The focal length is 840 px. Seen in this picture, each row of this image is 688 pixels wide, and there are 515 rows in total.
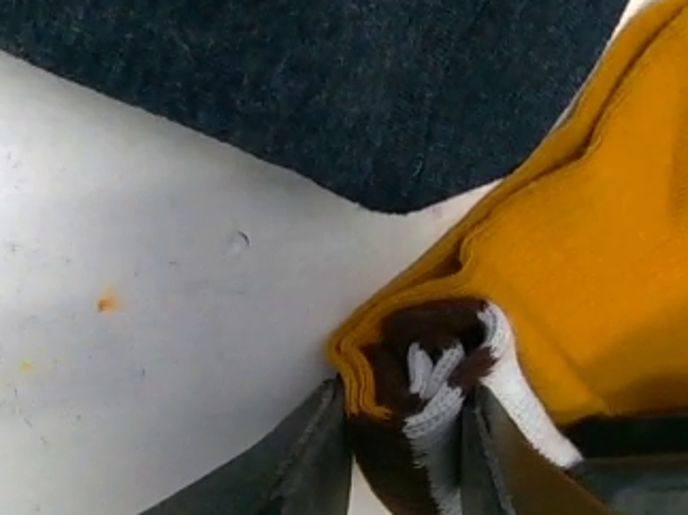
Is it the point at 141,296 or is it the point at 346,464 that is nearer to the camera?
the point at 141,296

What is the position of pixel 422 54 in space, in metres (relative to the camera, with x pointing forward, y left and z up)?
(0.125, -0.012, 0.030)

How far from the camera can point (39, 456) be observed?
130 millimetres

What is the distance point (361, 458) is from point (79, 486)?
48 millimetres

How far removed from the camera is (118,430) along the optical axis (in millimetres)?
135

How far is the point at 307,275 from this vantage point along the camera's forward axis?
0.465 feet

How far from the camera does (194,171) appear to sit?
127mm

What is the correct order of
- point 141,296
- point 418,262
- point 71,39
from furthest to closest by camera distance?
point 418,262, point 141,296, point 71,39

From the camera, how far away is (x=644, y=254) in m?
0.167

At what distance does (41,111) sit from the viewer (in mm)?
114

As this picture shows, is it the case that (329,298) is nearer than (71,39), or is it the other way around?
(71,39)

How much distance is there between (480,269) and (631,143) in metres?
0.039

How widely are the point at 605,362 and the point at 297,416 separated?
7.9cm

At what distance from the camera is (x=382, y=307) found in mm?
148

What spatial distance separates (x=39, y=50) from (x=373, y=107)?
0.045m

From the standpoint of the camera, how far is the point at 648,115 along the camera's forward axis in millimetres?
157

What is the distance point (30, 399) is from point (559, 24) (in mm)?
98

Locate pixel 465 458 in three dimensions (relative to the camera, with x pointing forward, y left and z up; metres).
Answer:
(0.131, -0.020, -0.032)

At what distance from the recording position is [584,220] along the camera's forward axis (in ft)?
0.520

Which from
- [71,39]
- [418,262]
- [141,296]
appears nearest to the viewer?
[71,39]

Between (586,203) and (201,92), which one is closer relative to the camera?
(201,92)

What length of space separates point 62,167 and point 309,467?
0.053 metres

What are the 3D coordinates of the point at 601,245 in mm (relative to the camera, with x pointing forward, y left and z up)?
(162, -51, 2)
